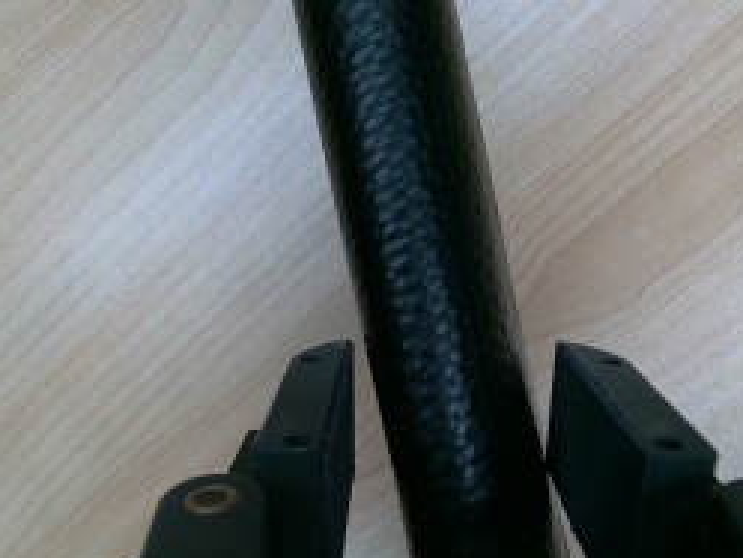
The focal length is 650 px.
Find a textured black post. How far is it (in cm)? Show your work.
Position in the image: (392, 93)
Edge pixels: (373, 370), (519, 340)
Size in pixels = √((519 − 373)² + (370 − 340)²) = 149 px
Actual size ≈ 2.2 cm
Depth = focal length × actual size / size in pixels = 650 × 2.2 / 149 = 9.6 cm
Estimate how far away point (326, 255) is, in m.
0.18
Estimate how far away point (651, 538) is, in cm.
7.5
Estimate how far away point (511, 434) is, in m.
0.09
